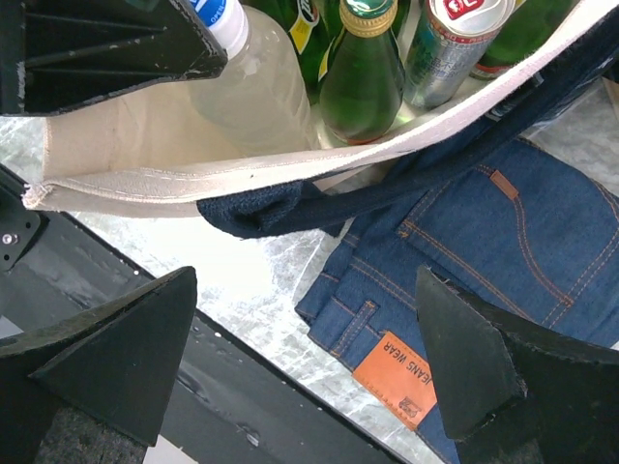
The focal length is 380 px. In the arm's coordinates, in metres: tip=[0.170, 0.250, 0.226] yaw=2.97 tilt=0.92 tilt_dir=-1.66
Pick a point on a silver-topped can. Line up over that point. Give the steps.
Silver-topped can: pixel (456, 29)
Where the gripper would land: (335, 259)
Offset right in the image ≈ 0.081 m
Offset up in the image ≈ 0.145 m
Image right, in the arm's axes = (cos(yaw), sin(yaw)) = (cos(2.97), sin(2.97)) = (-0.985, 0.171)
Image up, in the arm's axes = (-sin(yaw), cos(yaw)) = (-0.171, -0.985)
Move = offset right · image right + offset up · image up = 0.081 · (-0.985, 0.171) + 0.145 · (-0.171, -0.985) = (-0.105, -0.129) m
Target = tip + move = (0.170, 0.250) + (-0.105, -0.129) = (0.065, 0.121) m
Length of the move = √((-0.105)² + (-0.129)²) = 0.166 m
Lined up before moving (within 0.02 m)? 0.166 ≥ 0.02, so no
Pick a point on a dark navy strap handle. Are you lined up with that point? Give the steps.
Dark navy strap handle: pixel (278, 210)
Where the gripper would land: (335, 259)
Offset right in the image ≈ -0.006 m
Offset up in the image ≈ 0.024 m
Image right, in the arm's axes = (cos(yaw), sin(yaw)) = (cos(2.97), sin(2.97)) = (-0.985, 0.171)
Image up, in the arm's axes = (-sin(yaw), cos(yaw)) = (-0.171, -0.985)
Move = offset right · image right + offset up · image up = -0.006 · (-0.985, 0.171) + 0.024 · (-0.171, -0.985) = (0.002, -0.025) m
Target = tip + move = (0.170, 0.250) + (0.002, -0.025) = (0.172, 0.225) m
Length of the move = √(0.002² + (-0.025)²) = 0.025 m
Lined up (within 0.02 m)? 0.025 ≥ 0.02, so no
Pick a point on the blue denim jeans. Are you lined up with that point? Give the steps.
Blue denim jeans: pixel (520, 231)
Where the gripper would land: (335, 259)
Offset right in the image ≈ 0.159 m
Offset up in the image ≈ 0.025 m
Image right, in the arm's axes = (cos(yaw), sin(yaw)) = (cos(2.97), sin(2.97)) = (-0.985, 0.171)
Image up, in the arm's axes = (-sin(yaw), cos(yaw)) = (-0.171, -0.985)
Move = offset right · image right + offset up · image up = 0.159 · (-0.985, 0.171) + 0.025 · (-0.171, -0.985) = (-0.161, 0.003) m
Target = tip + move = (0.170, 0.250) + (-0.161, 0.003) = (0.009, 0.253) m
Length of the move = √((-0.161)² + 0.003²) = 0.161 m
Lined up (within 0.02 m)? 0.161 ≥ 0.02, so no
